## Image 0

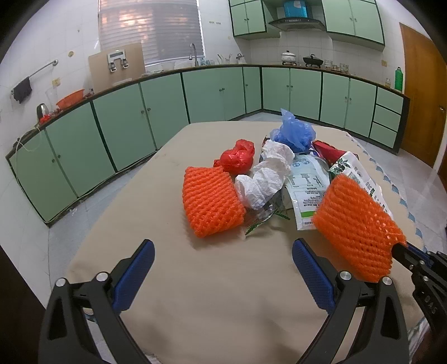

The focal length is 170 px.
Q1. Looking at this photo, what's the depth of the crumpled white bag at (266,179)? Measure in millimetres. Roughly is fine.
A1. 196

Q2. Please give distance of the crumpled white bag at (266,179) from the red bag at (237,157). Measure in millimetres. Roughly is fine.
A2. 85

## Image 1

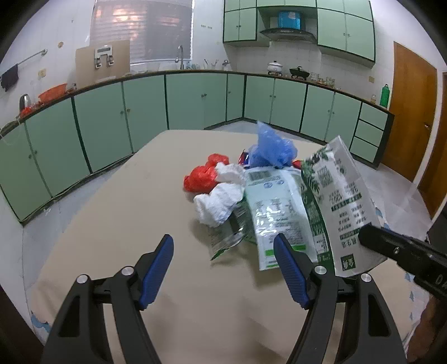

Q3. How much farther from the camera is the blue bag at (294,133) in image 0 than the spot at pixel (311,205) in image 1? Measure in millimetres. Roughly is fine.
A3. 83

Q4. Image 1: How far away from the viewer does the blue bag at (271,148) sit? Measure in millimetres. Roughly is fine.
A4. 222

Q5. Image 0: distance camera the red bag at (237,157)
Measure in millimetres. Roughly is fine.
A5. 267

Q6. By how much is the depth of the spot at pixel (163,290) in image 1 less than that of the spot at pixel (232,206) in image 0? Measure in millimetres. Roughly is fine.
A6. 48

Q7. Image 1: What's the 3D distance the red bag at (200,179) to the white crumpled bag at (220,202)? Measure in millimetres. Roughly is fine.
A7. 63

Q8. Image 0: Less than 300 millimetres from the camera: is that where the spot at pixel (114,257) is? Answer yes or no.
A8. yes

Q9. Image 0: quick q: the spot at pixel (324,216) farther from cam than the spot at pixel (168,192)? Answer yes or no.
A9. no

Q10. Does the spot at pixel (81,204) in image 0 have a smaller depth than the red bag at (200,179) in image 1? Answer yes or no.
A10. no

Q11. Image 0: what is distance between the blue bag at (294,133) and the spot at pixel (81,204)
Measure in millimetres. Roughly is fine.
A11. 1598

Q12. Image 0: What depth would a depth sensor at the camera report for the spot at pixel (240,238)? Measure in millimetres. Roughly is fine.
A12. 197

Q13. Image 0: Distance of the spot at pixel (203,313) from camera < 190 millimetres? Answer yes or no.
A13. yes

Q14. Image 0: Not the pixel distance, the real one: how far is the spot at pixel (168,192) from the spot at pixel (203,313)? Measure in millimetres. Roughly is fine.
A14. 199

